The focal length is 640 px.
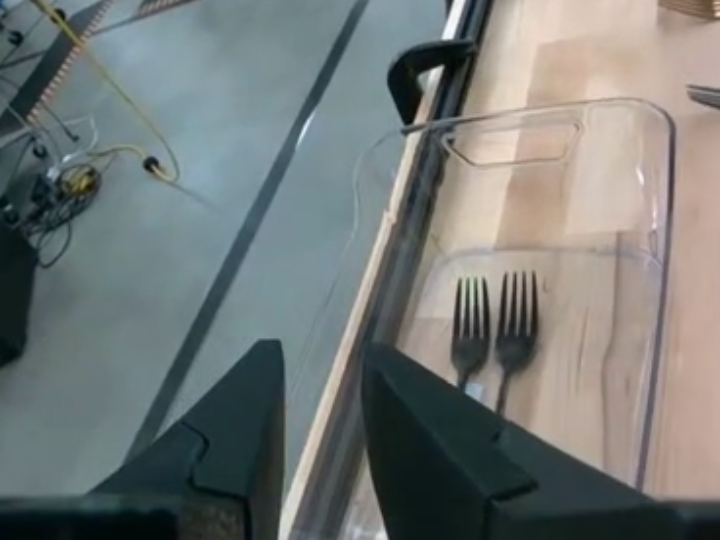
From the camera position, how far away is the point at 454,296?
0.433m

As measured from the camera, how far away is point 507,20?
60.2cm

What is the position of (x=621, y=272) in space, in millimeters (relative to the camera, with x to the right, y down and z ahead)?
(151, 1, 399)

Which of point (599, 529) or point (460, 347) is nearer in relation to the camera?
point (599, 529)

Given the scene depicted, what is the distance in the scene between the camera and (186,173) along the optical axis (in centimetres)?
240.2

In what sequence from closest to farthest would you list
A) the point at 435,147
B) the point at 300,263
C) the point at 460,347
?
the point at 460,347
the point at 435,147
the point at 300,263

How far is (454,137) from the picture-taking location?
0.532m

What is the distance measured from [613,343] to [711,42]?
25.4cm

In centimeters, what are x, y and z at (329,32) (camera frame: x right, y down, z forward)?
(-13.1, -97.5, 258.3)

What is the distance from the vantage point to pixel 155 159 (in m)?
2.523

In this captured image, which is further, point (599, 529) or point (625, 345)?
point (625, 345)

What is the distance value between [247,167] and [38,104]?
2.058 meters

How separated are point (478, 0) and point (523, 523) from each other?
0.628m

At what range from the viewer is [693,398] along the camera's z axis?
34.0 centimetres

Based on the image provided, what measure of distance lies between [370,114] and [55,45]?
3.036 metres

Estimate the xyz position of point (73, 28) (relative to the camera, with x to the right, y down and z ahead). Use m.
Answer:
(-2.020, -1.709, 4.180)

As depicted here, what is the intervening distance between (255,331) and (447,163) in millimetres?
1292

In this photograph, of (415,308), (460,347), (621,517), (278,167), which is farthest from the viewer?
(278,167)

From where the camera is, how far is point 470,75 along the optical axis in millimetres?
572

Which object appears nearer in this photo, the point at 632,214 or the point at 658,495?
the point at 658,495

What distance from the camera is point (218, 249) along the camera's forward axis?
2.022 m

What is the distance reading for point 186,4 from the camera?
11.474 feet

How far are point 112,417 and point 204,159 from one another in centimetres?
108.7
